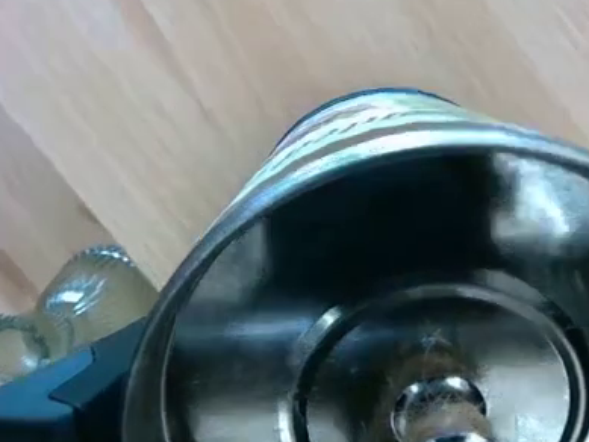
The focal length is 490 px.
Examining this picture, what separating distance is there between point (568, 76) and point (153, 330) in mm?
135

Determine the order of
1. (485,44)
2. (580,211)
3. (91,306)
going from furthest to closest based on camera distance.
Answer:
(91,306)
(485,44)
(580,211)

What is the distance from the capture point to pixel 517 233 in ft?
0.203

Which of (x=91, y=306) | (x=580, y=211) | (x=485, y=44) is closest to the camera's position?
(x=580, y=211)

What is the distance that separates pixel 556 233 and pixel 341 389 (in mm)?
37

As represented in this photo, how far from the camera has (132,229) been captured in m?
0.163

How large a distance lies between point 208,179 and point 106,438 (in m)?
0.099

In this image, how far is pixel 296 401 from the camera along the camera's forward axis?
7.0 cm

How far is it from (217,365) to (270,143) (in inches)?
3.69

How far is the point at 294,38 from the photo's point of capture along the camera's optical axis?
5.86 inches

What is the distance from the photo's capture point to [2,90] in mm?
165

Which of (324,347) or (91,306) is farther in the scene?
(91,306)

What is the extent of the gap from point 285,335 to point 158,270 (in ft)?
0.337

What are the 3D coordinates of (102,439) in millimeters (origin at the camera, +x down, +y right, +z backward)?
(28, -24, -67)

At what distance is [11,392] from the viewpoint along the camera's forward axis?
0.219ft

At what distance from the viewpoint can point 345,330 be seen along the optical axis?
67 millimetres

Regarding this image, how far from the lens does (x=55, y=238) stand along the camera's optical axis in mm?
332

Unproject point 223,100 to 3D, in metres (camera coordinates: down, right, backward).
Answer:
(-0.036, -0.021, -0.154)

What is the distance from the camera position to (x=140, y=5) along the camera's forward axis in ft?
0.509

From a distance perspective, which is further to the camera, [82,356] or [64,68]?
[64,68]

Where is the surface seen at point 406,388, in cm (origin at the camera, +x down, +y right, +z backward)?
(2.2, 1.5, -6.4)

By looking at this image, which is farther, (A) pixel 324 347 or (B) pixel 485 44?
(B) pixel 485 44
